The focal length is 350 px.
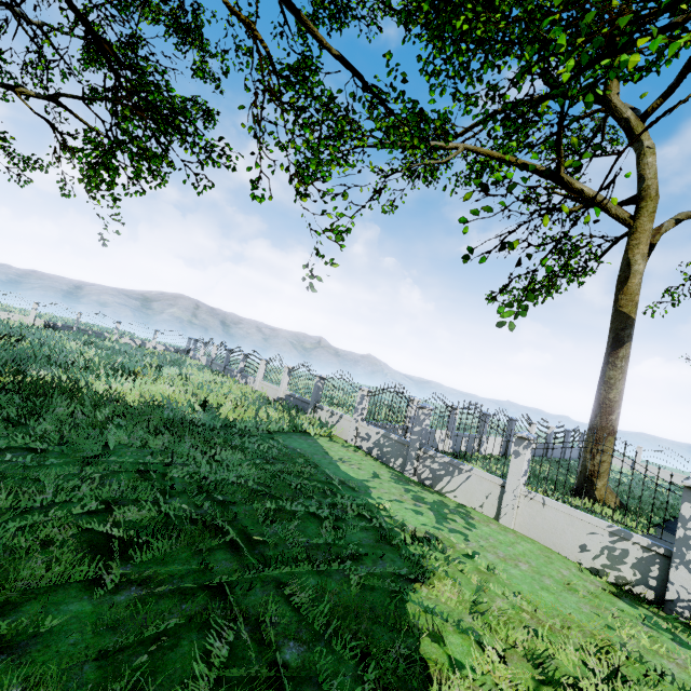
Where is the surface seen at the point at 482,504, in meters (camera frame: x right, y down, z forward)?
(3.72, 4.33, 9.40)

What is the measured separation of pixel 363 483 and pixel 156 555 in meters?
5.70

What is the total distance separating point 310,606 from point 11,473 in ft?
16.7

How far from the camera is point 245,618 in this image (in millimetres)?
3688

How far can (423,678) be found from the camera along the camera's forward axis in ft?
10.9

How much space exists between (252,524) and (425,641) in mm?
3027

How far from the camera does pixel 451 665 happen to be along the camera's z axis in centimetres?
371

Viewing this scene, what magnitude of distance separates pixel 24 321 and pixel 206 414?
27869mm

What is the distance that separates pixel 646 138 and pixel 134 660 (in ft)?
74.2

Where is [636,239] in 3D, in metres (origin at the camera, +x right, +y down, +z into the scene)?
(12.33, -4.51, 14.64)

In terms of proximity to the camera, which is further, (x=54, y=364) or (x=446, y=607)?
(x=54, y=364)

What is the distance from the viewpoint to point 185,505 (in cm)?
561

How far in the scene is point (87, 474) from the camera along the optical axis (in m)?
5.59

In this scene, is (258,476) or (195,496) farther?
(258,476)

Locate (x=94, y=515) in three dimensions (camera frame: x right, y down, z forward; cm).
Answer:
(-354, 240, 488)

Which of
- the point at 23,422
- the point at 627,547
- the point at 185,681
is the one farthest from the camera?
the point at 23,422

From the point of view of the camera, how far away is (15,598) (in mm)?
3238

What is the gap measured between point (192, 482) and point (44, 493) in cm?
224

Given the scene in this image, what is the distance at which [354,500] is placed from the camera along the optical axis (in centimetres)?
757

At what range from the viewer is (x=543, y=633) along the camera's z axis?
15.2ft

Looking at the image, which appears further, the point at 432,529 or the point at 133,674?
the point at 432,529

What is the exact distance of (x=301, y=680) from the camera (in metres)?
3.12

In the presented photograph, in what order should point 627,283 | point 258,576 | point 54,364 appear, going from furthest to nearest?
point 627,283, point 54,364, point 258,576
